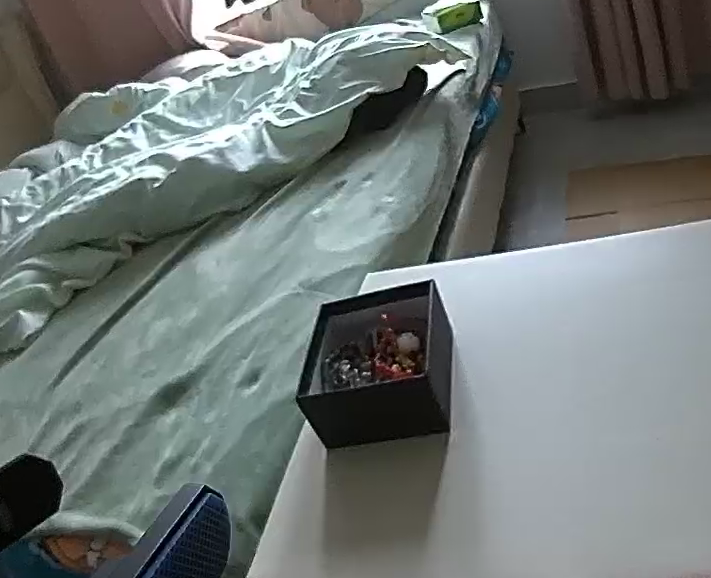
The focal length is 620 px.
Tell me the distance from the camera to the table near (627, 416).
approx. 0.38 m
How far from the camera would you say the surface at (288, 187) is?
approx. 0.94 m
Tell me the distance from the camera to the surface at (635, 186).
approx. 1.38 m
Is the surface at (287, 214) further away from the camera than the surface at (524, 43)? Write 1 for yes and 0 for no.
0
